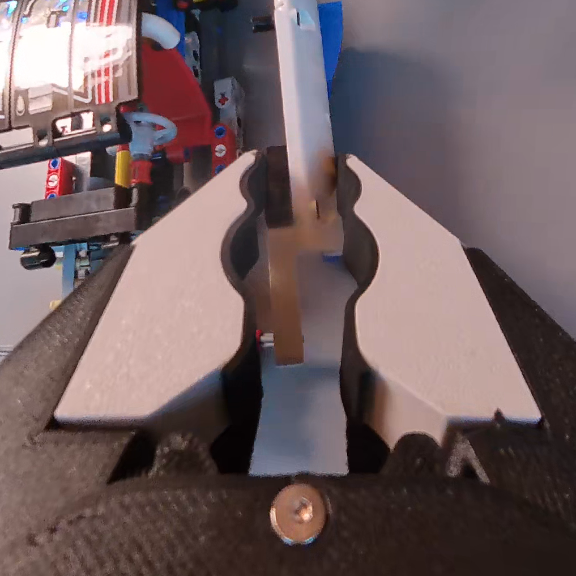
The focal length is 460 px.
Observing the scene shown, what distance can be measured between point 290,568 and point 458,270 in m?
0.06

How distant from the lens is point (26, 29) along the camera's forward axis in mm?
144

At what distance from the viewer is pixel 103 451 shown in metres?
0.07

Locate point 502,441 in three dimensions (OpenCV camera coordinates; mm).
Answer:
(29, 19, 65)

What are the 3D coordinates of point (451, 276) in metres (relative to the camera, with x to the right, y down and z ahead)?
(0.032, -0.003, 0.088)

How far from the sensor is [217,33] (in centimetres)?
19.7

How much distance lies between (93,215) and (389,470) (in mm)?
127

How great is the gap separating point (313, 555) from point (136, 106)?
0.13 meters

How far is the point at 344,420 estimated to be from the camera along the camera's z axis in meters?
0.17

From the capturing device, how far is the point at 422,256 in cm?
9.2

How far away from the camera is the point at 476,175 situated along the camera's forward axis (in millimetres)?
164

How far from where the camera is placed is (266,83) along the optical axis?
19.2 centimetres

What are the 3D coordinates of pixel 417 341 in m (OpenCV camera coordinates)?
(0.021, 0.008, 0.077)

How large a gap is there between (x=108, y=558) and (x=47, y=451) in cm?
1.9

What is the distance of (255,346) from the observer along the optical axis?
82mm

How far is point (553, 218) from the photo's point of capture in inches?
6.12
